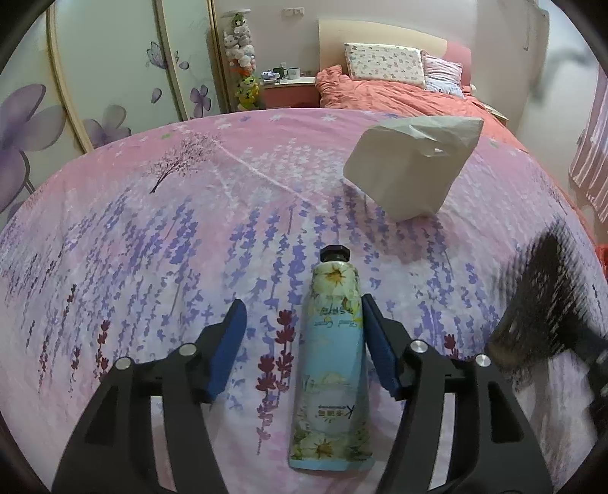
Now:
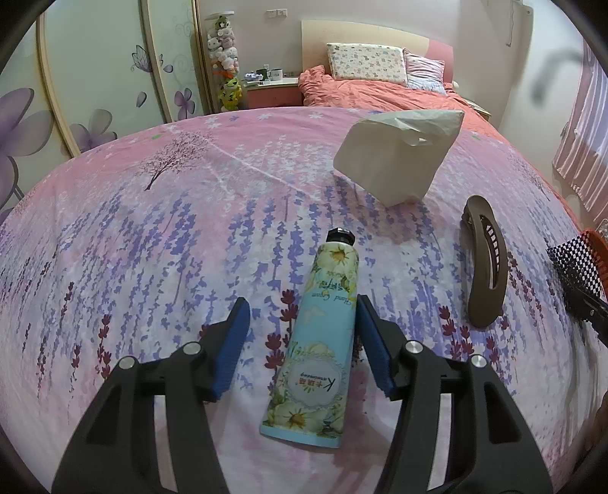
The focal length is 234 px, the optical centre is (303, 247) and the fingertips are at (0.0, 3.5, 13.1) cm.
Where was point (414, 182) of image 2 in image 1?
[427, 196]
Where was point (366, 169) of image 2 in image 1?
[377, 180]
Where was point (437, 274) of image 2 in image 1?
[446, 299]
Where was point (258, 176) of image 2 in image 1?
[264, 182]
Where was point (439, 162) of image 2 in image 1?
[456, 174]
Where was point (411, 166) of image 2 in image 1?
[425, 178]
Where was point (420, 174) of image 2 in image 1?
[434, 187]
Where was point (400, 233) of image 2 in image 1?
[410, 251]
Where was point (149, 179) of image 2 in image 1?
[155, 181]
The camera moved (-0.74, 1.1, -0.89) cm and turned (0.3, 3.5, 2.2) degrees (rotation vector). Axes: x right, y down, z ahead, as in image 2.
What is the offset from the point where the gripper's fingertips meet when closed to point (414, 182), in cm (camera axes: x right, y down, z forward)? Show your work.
Match in image 1: (427, 196)
Lens distortion: large, but it has little effect on this depth
Corrected for the turn = (427, 196) rotated by (-0.3, -3.5, -2.2) degrees = (407, 194)
Parallax in y = 194 - 182 = 12 px
Pixels from centre = 194 - 247 = -53 px
Depth = (focal length * move down - pixels from centre * move ahead) / parallax = (234 * 1.1 - (-53) * (-0.89)) / 12 = (257.4 - 47.17) / 12 = 210.23 / 12 = 17.5 cm
Right of the camera: about 9.3 cm
Down from the camera: about -5.4 cm
Offset = (right, down, depth) - fingertips = (9.3, -5.4, 17.5) - (0.0, 3.5, 13.1) = (9.3, -8.9, 4.4) cm
Between the fingers? no
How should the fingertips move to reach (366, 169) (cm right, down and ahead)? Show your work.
Match in image 1: (377, 180)
Lens distortion: small
Corrected for the turn = (377, 180) rotated by (-0.3, -3.5, -2.2) degrees = (359, 180)
Parallax in y = 180 - 169 = 11 px
Pixels from centre = 180 - 247 = -67 px
Depth = (focal length * move down - pixels from centre * move ahead) / parallax = (234 * 1.1 - (-67) * (-0.89)) / 11 = (257.4 - 59.63) / 11 = 197.77 / 11 = 18.0 cm
Right of the camera: about 5.2 cm
Down from the camera: about -6.4 cm
Offset = (right, down, depth) - fingertips = (5.2, -6.4, 18.0) - (0.0, 3.5, 13.1) = (5.2, -9.9, 4.9) cm
Between the fingers? no
